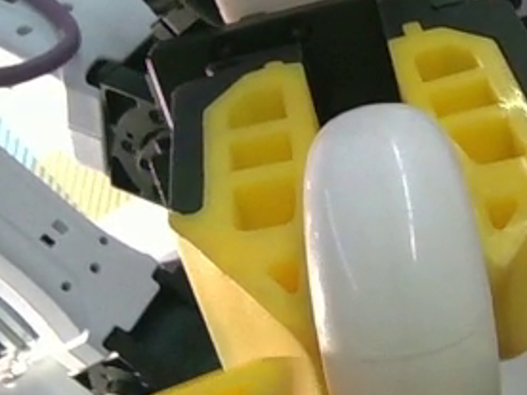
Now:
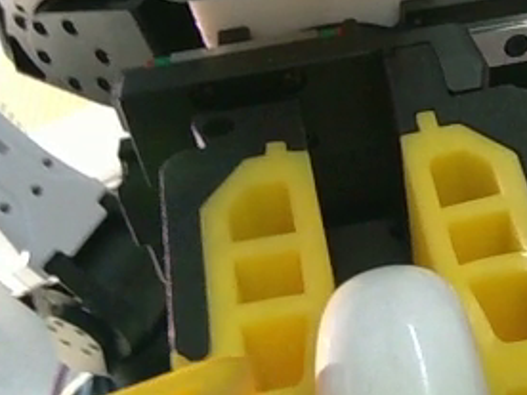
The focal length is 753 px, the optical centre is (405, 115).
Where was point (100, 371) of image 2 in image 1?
out of view
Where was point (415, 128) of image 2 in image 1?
moved
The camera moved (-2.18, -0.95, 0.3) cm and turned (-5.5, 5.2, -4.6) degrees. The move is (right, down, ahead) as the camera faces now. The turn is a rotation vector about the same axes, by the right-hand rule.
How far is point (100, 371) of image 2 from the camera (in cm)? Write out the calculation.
Same point in image 1: out of view, so can't triangulate
Depth ≈ 46.0 cm
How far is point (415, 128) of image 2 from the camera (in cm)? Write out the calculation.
Same point in image 1: it moved, so can't triangulate
Depth ≈ 13.4 cm
